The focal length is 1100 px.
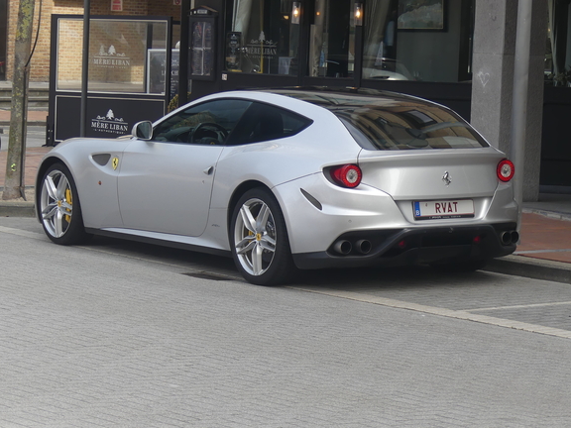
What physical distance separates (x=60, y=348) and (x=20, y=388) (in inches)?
32.5

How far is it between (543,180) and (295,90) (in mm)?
6380

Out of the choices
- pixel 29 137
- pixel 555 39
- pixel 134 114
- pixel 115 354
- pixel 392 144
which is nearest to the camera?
pixel 115 354

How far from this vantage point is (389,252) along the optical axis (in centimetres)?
781

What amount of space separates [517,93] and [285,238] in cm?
275

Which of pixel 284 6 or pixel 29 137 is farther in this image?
pixel 29 137

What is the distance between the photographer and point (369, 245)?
7.70 metres

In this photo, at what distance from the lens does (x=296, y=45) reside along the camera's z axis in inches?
617

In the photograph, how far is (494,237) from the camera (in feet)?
26.8

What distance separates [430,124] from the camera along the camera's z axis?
8.32 m

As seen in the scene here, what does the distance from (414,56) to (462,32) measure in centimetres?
73

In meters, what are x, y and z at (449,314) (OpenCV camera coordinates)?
(1.09, 0.67, 7.31)

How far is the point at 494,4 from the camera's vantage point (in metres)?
12.2

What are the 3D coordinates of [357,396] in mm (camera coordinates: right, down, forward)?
(340, 864, 5185)

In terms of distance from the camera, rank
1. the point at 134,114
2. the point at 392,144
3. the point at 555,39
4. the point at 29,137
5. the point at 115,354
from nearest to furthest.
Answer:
1. the point at 115,354
2. the point at 392,144
3. the point at 555,39
4. the point at 134,114
5. the point at 29,137

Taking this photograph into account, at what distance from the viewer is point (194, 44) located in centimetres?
1651

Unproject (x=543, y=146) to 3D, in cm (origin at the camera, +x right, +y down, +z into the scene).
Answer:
(337, -89, 1432)

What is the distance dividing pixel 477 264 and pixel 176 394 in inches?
172

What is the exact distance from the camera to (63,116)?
18.8 m

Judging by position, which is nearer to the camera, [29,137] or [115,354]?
[115,354]

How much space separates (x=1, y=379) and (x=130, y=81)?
43.4 feet

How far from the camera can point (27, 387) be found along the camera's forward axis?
5.22 meters
